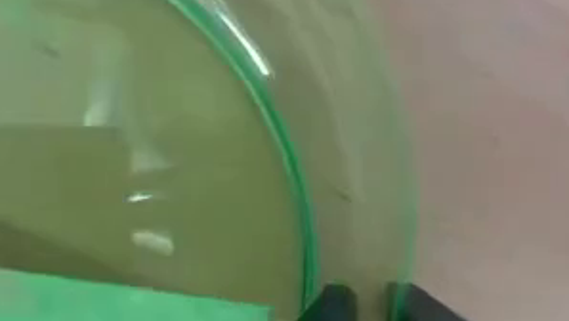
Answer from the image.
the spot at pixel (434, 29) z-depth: 108 mm
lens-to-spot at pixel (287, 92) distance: 110 mm
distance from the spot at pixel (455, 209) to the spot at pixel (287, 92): 38 mm
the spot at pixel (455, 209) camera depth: 115 mm
